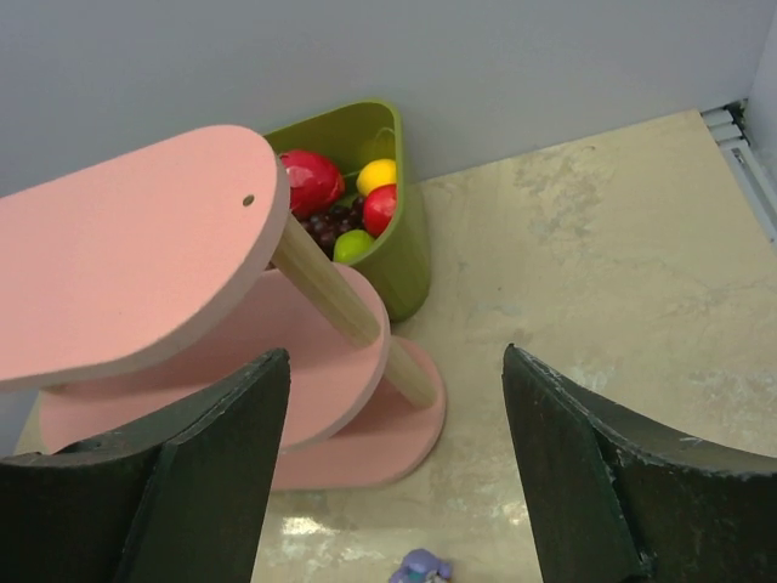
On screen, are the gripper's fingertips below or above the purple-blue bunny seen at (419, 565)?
above

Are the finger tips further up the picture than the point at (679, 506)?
yes

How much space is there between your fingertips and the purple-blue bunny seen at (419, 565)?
approx. 34.9 cm

